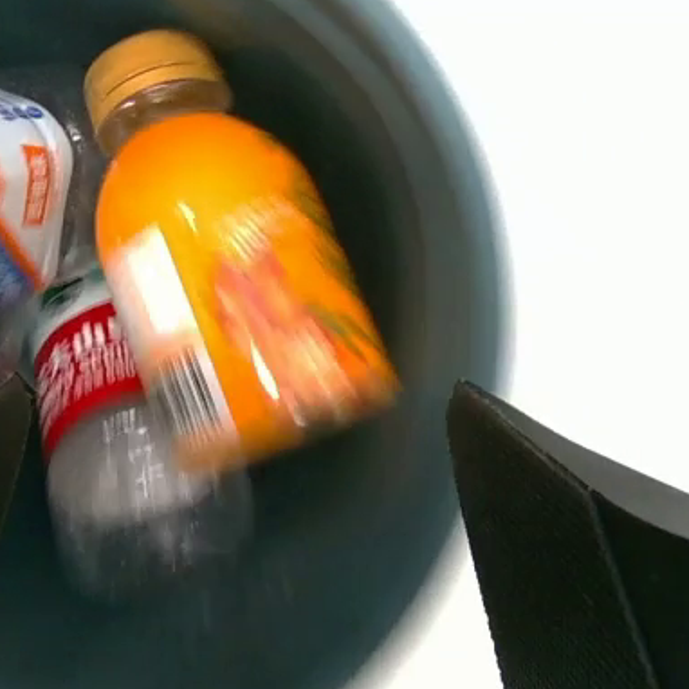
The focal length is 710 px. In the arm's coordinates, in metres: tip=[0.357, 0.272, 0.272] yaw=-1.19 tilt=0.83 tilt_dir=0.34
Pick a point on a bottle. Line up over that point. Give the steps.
Bottle: at (258, 350)
Going straight down, the gripper lands at: (235, 379)
Gap right in the picture ≈ 0.005 m
Gap up in the picture ≈ 0.007 m
Picture right, in the arm's axes = (cos(yaw), sin(yaw)) = (cos(-1.19), sin(-1.19)) = (0.372, -0.928)
Picture up, in the arm's axes = (-sin(yaw), cos(yaw)) = (0.928, 0.372)
Move = gap right * picture right + gap up * picture up = 0.005 * (0.372, -0.928) + 0.007 * (0.928, 0.372) = (0.008, -0.002) m
Target = tip + move = (0.357, 0.272) + (0.008, -0.002) = (0.365, 0.270) m
Length of the move = sqrt(0.008^2 + (-0.002)^2) = 0.008 m
Lined up before moving (within 0.02 m)? 0.008 < 0.02, so yes
